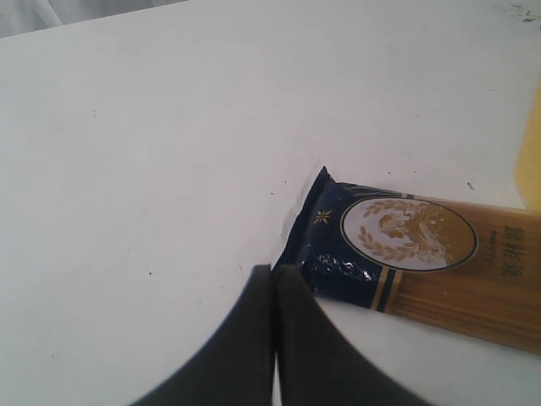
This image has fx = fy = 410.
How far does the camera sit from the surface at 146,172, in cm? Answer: Roughly 37.1 centimetres.
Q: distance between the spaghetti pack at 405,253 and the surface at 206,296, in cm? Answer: roughly 12.6 centimetres
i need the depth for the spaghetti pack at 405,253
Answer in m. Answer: That's 0.227 metres.
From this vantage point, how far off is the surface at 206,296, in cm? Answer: Maybe 26.8 centimetres.
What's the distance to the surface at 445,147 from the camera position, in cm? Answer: Somewhere near 32.4 centimetres.
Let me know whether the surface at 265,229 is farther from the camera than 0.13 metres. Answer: yes
